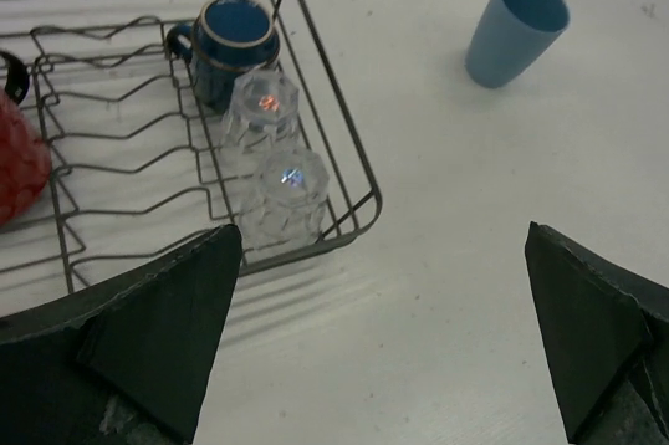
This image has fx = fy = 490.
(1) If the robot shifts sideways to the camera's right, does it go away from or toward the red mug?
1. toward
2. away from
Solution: 2
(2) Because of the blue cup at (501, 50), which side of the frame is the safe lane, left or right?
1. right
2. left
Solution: 2
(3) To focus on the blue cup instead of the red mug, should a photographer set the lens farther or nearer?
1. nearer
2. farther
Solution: 2
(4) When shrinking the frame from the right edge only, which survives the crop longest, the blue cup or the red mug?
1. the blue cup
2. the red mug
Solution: 2
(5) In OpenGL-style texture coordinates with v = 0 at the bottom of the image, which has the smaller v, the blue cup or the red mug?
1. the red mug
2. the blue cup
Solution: 1
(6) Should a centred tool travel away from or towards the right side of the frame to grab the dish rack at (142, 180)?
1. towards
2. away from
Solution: 2
